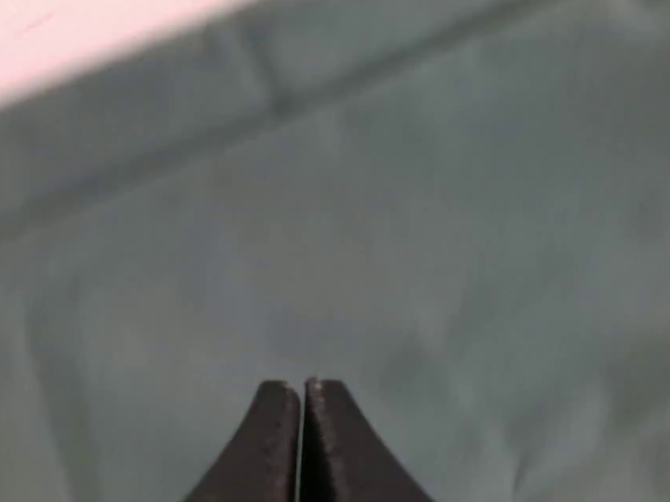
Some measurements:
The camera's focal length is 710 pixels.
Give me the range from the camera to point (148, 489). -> Somewhere near 19.0 centimeters.
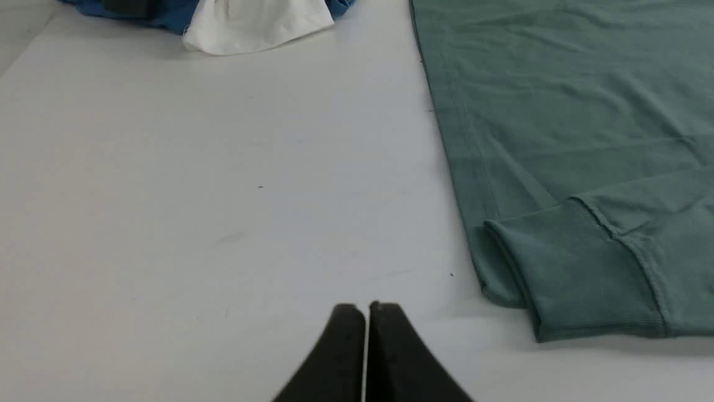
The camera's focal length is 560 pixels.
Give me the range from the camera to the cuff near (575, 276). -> Somewhere near 27.5 centimeters.
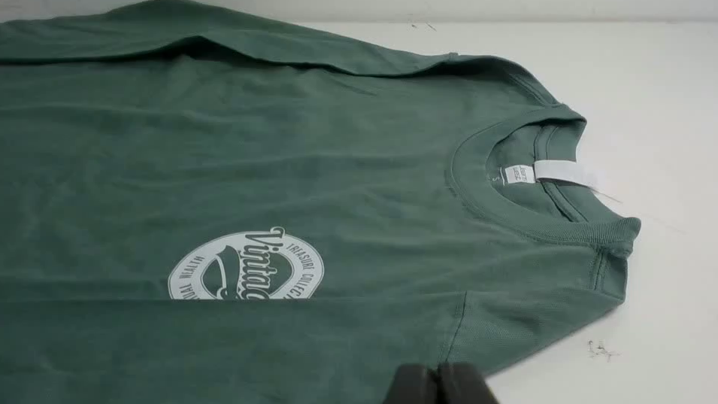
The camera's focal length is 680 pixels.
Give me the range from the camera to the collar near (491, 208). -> Somewhere near 42.7 centimeters.
